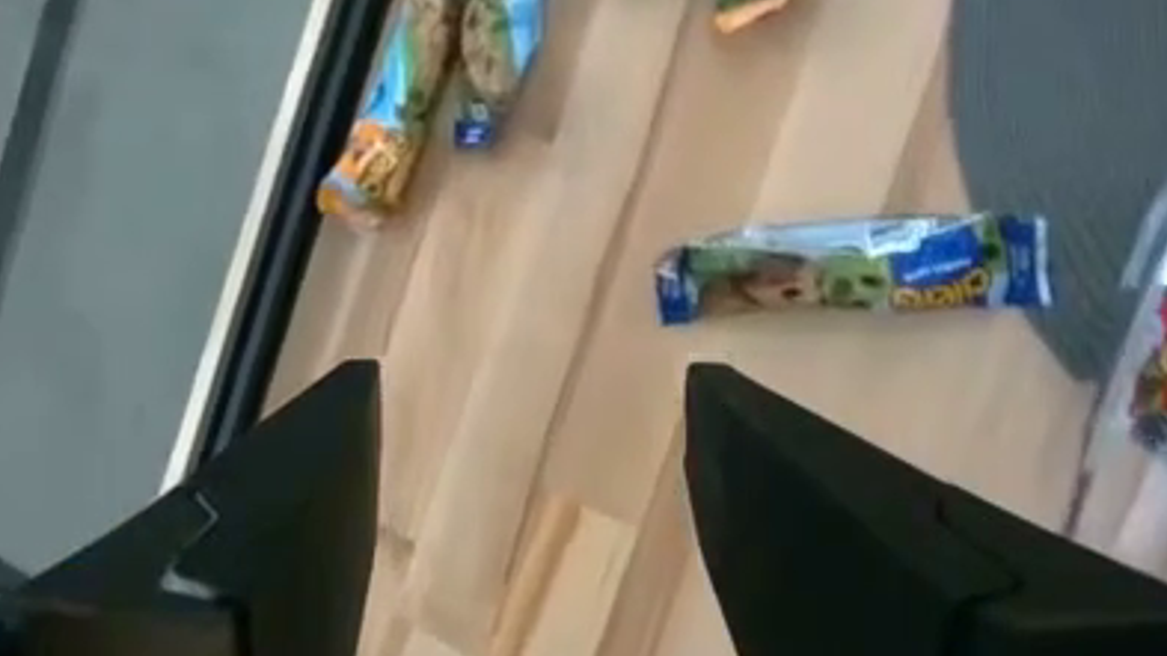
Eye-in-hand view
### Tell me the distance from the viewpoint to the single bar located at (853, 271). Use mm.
341 mm

